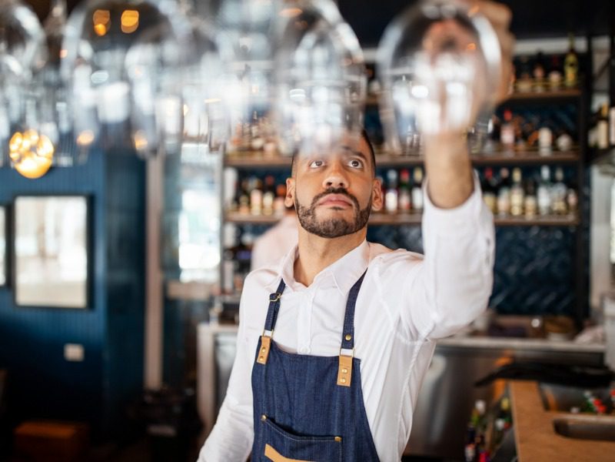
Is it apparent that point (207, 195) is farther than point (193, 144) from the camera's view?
Yes

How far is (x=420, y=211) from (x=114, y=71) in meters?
3.43

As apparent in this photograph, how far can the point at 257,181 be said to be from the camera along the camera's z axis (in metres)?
4.91

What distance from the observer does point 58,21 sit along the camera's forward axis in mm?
1365

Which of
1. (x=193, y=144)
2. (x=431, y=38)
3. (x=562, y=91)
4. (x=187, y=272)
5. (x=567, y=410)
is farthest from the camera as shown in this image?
(x=187, y=272)

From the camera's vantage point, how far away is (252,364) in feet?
5.35

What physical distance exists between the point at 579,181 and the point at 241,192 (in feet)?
8.92

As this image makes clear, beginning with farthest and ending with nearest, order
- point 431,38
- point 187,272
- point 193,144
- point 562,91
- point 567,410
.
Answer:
point 187,272
point 562,91
point 567,410
point 193,144
point 431,38

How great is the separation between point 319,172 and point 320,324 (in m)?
0.40

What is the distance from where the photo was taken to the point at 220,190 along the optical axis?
15.5 ft

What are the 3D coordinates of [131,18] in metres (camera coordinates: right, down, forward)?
(-0.39, -0.46, 1.25)

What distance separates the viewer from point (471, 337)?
3891mm

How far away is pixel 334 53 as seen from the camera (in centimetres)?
115

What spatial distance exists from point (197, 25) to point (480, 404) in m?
2.38

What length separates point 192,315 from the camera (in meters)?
5.43

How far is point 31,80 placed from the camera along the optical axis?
1357mm

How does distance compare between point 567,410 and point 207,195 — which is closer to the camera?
point 567,410

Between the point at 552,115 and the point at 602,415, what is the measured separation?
9.78 ft

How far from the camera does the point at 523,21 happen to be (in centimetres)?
414

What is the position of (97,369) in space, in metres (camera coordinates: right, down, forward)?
(-1.71, 1.13, 4.65)

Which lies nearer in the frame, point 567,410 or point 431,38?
point 431,38

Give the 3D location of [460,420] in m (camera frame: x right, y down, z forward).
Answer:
(1.03, 1.27, 3.83)

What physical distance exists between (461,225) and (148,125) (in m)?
0.73
